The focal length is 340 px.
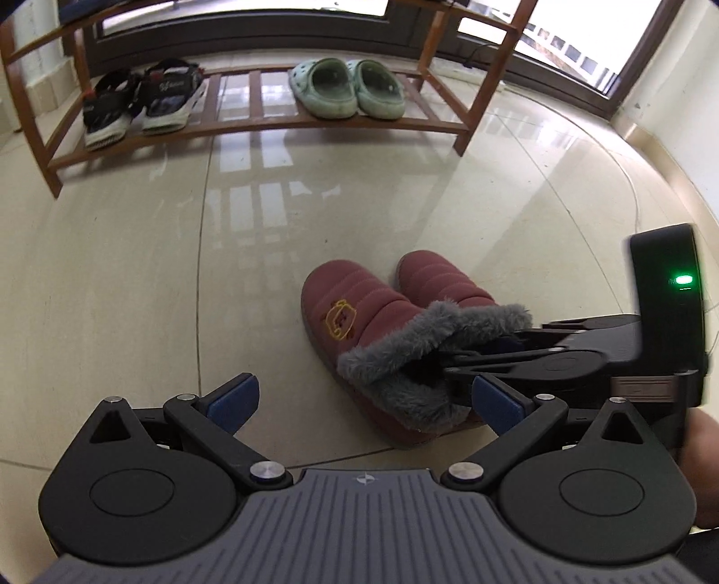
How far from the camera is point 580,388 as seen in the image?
0.431 feet

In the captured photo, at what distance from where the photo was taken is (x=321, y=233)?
38.7cm

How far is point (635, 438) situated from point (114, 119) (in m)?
0.55

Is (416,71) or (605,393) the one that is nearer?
(605,393)

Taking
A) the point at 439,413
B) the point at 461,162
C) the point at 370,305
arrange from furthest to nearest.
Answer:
the point at 461,162, the point at 370,305, the point at 439,413

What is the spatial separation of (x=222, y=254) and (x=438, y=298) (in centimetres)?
23.2

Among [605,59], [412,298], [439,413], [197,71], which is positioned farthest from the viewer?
[605,59]

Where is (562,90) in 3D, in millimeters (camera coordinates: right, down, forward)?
(692, -732, 889)

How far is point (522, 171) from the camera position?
22.47 inches

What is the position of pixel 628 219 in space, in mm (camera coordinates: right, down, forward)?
(628, -184, 620)

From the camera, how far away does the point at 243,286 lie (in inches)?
13.06

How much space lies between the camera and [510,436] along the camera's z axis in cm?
7.5

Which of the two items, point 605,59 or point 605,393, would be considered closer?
point 605,393

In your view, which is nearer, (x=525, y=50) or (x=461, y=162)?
(x=461, y=162)

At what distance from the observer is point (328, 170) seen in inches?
17.54

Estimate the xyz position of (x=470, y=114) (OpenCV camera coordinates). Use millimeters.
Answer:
(166, -294, 474)

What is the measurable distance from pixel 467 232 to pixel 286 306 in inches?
10.27

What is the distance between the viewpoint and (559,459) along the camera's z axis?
6.0cm

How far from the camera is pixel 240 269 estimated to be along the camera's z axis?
0.34 meters

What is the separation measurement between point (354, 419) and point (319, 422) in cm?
3.1

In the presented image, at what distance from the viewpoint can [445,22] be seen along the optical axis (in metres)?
0.48

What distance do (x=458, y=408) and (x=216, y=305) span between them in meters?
0.24

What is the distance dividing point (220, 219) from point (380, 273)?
0.655 feet
